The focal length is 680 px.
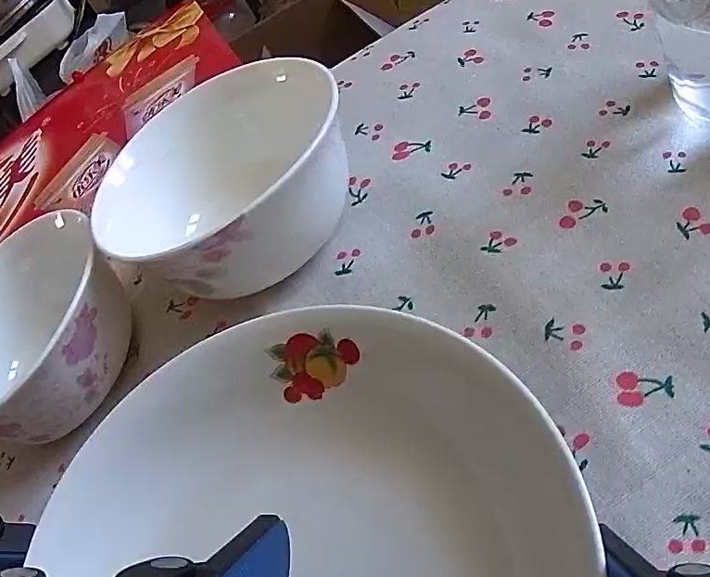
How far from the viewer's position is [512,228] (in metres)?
0.24

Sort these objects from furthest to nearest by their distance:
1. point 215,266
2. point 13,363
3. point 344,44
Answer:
point 344,44
point 13,363
point 215,266

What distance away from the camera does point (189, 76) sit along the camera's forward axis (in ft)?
1.68

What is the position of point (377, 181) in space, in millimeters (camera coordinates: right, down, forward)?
(9, -45, 291)

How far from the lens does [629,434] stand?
0.18 meters

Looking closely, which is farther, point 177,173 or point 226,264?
point 177,173

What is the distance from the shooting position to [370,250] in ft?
0.88

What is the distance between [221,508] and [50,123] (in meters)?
0.54

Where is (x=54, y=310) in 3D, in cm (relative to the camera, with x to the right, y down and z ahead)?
(-14.6, 0.7, 31.4)

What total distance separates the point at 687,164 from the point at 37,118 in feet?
1.96

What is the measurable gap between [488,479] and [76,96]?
0.59 meters

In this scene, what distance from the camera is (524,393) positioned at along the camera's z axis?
0.452ft

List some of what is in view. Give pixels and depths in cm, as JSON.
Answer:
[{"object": "plate", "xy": [361, 480], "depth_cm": 16.3}]

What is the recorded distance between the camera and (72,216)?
287 millimetres

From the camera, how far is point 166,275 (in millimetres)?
250

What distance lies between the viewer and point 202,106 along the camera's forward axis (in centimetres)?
30.1

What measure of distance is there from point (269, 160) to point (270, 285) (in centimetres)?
6.9

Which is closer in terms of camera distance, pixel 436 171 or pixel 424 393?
pixel 424 393
